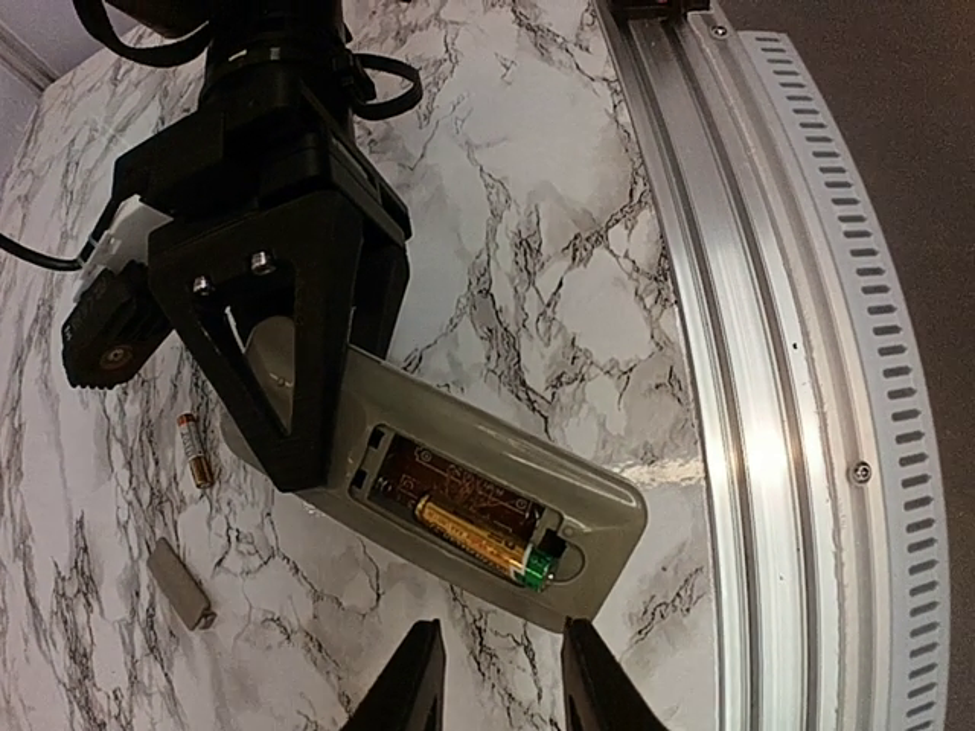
<question>lateral delta fingertips to the battery seen at <512, 556></question>
<answer>right: 0.1 inches</answer>
<question>Work out how far the battery seen at <512, 556> is from the camera's viewpoint.
[1] 2.4 inches
[2] 5.0 inches
[3] 1.2 inches</question>
<answer>2</answer>
